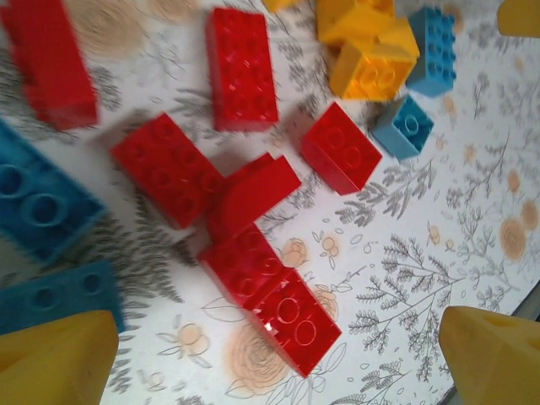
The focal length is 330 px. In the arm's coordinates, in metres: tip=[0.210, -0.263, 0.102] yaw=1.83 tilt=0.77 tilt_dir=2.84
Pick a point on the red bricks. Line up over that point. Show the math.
Red bricks: at (241, 67)
Spot straight below the gripper: (201, 296)
Gap right in the image ≈ 0.012 m
Gap up in the image ≈ 0.119 m
Image right, in the arm's axes = (cos(yaw), sin(yaw)) = (cos(1.83), sin(1.83)) = (-0.256, 0.967)
Image up, in the arm's axes = (-sin(yaw), cos(yaw)) = (-0.967, -0.256)
Move = gap right × image right + gap up × image up = 0.012 × (-0.256, 0.967) + 0.119 × (-0.967, -0.256) = (-0.118, -0.019) m
New position = tip + move = (0.210, -0.263) + (-0.118, -0.019) = (0.092, -0.282) m
Distance to move = √((-0.118)² + (-0.019)²) = 0.120 m
Already lined up (within 0.02 m)? 0.120 ≥ 0.02, so no
